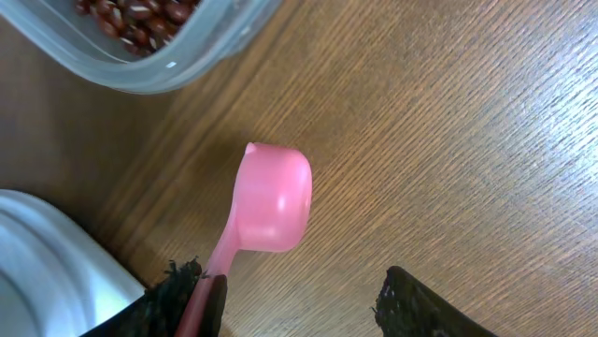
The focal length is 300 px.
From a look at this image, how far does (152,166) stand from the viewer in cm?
19.2

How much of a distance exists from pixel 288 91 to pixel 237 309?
0.479 ft

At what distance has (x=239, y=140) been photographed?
0.17m

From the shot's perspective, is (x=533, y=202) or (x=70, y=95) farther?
(x=70, y=95)

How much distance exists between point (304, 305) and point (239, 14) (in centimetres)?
16.7

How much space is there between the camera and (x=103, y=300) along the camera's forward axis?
196 millimetres

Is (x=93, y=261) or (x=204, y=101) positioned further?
(x=93, y=261)

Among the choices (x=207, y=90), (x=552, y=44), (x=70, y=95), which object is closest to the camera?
(x=552, y=44)

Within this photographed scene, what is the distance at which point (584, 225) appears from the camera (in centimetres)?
14.6

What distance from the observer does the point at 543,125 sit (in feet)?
0.46

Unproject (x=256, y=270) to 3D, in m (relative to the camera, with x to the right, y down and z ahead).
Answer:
(-0.025, 0.065, 0.192)

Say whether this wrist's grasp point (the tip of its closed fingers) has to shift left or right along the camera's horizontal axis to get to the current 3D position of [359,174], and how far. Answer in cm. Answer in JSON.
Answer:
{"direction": "right", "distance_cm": 3.4}

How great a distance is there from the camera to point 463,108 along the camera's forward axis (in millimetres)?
145

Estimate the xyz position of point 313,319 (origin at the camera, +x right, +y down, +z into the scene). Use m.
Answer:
(0.011, 0.096, 0.192)

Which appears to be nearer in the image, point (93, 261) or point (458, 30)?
point (458, 30)

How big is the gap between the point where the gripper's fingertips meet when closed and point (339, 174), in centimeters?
8.2

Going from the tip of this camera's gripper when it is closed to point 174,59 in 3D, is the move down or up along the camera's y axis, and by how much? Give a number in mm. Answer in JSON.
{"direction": "up", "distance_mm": 68}

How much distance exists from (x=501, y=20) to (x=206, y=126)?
0.16m

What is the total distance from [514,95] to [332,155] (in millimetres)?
90

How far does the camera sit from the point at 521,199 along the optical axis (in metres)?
0.15

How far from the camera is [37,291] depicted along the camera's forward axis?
185mm

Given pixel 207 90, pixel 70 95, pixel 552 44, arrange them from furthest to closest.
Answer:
pixel 70 95 > pixel 207 90 > pixel 552 44

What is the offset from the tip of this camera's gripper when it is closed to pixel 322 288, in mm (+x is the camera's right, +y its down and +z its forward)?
(16, 39, 90)

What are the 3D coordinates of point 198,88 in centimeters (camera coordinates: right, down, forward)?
(-5.6, -4.5, 17.3)

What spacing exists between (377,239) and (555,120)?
0.10 m

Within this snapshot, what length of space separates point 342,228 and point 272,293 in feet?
0.21

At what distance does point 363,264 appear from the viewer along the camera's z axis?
17.5 centimetres
